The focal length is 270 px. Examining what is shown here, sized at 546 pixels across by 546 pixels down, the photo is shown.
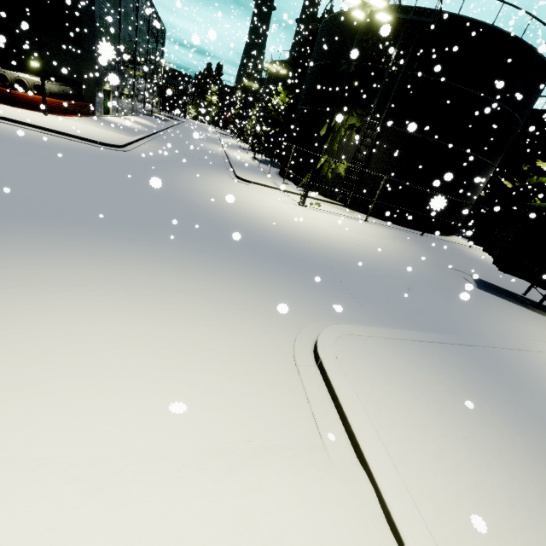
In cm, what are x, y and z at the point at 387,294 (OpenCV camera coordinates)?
(382, 72, 909)

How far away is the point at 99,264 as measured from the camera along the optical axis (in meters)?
6.02

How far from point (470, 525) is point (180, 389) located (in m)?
3.90

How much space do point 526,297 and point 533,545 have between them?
47.9 ft

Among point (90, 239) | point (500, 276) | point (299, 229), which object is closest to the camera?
point (90, 239)

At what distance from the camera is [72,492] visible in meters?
2.57

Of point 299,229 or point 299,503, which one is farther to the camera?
point 299,229

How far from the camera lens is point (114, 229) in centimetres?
766

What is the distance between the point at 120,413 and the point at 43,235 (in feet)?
17.2

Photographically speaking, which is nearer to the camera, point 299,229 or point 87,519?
point 87,519

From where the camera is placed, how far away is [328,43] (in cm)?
2058

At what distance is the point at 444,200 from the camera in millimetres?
3090

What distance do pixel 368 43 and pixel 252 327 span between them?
70.9 ft

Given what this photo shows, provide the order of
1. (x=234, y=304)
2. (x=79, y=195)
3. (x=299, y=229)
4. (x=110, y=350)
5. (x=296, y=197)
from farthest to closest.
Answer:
1. (x=296, y=197)
2. (x=299, y=229)
3. (x=79, y=195)
4. (x=234, y=304)
5. (x=110, y=350)

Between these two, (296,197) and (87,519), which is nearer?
(87,519)

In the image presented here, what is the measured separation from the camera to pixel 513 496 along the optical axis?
3646 millimetres

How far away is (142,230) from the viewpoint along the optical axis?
8.05 metres

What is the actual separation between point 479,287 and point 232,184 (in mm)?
14682

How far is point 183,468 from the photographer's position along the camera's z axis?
3029mm

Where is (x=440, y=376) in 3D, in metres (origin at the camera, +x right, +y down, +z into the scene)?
(3.37, 2.09, 5.50)

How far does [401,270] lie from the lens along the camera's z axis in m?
11.8

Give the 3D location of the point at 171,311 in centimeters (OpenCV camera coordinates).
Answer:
(-197, 76, 532)

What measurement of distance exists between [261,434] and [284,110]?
1385 inches
